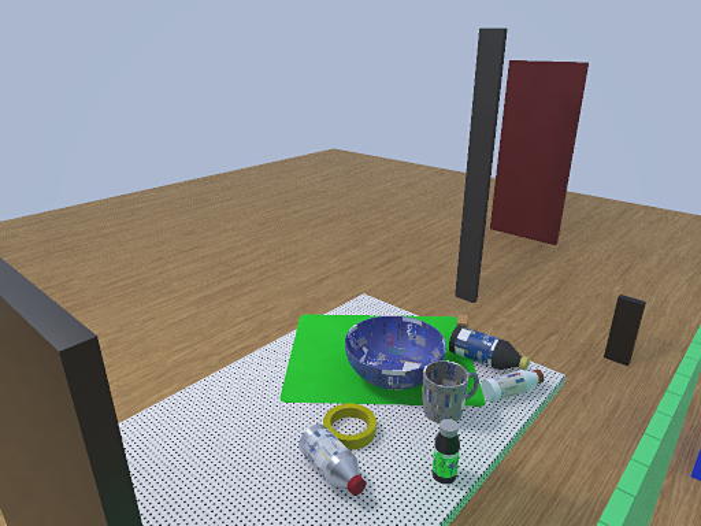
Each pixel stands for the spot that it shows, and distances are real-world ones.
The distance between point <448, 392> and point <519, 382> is 19.4 centimetres.
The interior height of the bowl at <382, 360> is 8.0 centimetres.
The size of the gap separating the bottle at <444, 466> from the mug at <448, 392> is 10.1 centimetres.
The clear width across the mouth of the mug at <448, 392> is 8.1 centimetres.
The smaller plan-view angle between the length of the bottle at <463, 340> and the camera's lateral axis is 37°.
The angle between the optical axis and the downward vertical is 66°.
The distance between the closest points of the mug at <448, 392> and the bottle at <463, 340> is 11.6 centimetres.
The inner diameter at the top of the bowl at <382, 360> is 21.9 centimetres.
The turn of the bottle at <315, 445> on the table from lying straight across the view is 53°.
